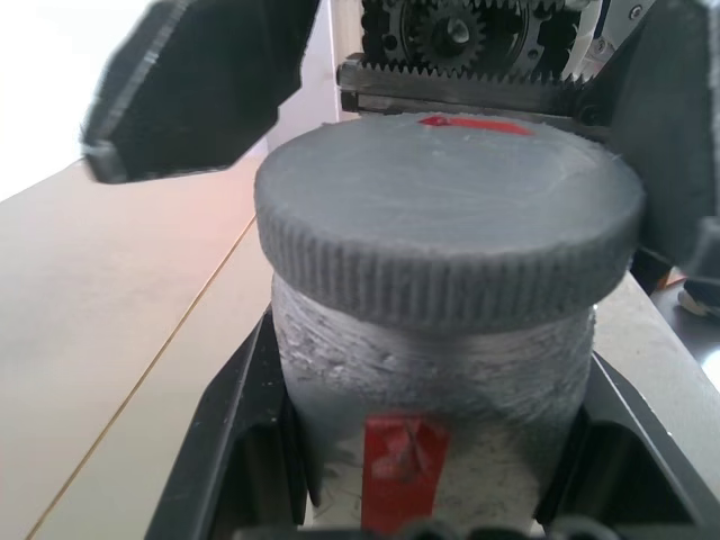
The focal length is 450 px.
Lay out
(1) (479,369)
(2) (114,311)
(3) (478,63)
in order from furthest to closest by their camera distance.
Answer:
(2) (114,311)
(3) (478,63)
(1) (479,369)

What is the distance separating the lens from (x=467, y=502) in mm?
62

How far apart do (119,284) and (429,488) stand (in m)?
0.420

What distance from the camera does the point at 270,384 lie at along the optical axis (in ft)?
0.212

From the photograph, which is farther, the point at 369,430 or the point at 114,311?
the point at 114,311

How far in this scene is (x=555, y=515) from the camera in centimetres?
6.8

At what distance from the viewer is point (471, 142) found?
0.063 m

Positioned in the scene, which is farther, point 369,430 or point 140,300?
point 140,300

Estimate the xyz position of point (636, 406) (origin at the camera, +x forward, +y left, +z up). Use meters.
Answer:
(0.063, -0.040, -0.019)

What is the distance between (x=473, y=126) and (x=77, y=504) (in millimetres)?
273

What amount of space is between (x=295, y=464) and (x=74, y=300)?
406 millimetres

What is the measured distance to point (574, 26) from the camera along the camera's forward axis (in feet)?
0.328

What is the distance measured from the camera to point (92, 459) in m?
0.253

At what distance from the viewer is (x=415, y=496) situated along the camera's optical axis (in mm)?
61

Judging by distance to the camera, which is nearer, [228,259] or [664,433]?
[664,433]

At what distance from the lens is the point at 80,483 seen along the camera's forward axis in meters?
0.240

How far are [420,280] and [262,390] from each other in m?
0.030

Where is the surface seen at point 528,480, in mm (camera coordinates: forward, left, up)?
(63, -24, -30)

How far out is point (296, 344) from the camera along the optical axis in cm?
5.9

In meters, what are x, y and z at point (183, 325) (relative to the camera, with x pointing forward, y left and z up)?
(0.354, 0.141, -0.043)

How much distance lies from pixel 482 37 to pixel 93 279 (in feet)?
1.403

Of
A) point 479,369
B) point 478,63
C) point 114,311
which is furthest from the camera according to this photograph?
point 114,311

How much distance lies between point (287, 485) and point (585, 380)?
0.046m
